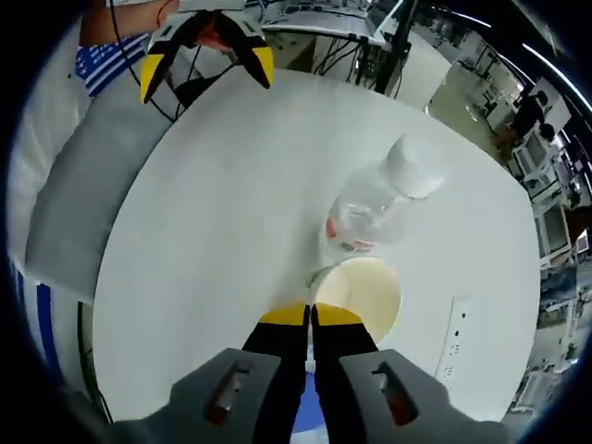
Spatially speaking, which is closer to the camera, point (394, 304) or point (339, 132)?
point (394, 304)

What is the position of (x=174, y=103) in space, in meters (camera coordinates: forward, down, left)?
(0.292, -0.236, 0.280)

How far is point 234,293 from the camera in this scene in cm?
20.4

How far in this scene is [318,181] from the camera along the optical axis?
0.902ft

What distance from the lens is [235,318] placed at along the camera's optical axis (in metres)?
0.193

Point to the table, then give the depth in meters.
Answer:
[213, 231], 0.229 meters

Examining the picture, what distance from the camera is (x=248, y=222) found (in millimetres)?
240

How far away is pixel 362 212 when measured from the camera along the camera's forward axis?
11.9 cm

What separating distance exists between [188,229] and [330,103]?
35.1cm

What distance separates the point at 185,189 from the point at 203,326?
0.626 feet

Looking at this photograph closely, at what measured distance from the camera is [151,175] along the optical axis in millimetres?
247

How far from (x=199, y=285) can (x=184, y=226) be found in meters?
0.082

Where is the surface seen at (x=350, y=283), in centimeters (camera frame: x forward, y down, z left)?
(11.9, 4.5, -2.8)

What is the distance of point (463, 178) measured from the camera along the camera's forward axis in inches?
13.12

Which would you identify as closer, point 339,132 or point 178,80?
point 339,132

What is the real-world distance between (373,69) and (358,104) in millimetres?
2187

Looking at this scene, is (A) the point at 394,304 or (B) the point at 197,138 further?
(B) the point at 197,138

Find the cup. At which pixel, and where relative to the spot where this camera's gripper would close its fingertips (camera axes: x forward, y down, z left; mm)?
(359, 294), offset (-11, -3, -23)

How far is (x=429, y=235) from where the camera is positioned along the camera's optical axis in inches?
10.40
